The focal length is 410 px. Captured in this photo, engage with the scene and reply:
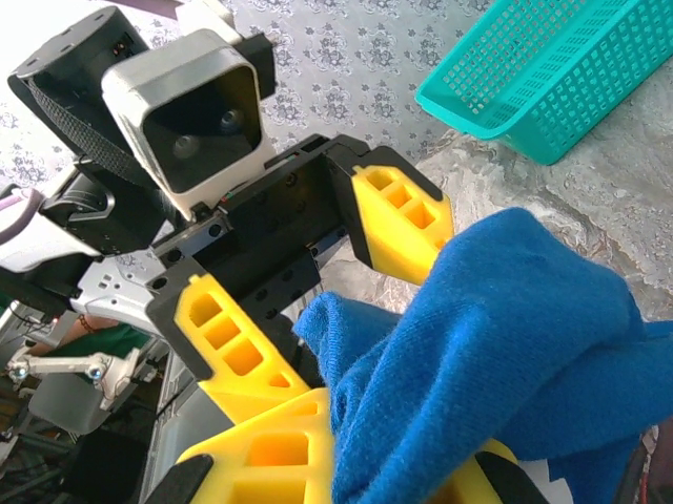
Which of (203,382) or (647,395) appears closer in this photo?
(647,395)

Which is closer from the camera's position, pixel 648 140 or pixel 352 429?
pixel 352 429

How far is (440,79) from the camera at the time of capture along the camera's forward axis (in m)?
0.611

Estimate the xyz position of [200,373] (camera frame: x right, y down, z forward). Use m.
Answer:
(-0.044, 0.038, 0.130)

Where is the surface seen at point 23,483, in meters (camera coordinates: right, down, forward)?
(-2.253, 1.660, 2.924)

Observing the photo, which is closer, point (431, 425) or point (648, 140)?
point (431, 425)

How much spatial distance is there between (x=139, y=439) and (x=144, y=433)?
0.251 ft

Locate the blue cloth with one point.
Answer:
(506, 348)

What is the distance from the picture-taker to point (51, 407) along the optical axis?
165.5 cm

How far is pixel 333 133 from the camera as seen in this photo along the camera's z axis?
2.409 feet

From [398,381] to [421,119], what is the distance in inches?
29.75

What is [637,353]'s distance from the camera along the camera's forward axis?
0.087m

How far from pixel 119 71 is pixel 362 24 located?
63.3 cm

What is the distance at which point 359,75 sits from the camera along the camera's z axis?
2.288 ft

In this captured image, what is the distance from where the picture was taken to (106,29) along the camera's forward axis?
180mm

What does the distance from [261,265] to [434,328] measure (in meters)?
0.137

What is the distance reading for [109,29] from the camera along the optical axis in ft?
0.591

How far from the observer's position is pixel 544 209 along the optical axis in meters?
0.456
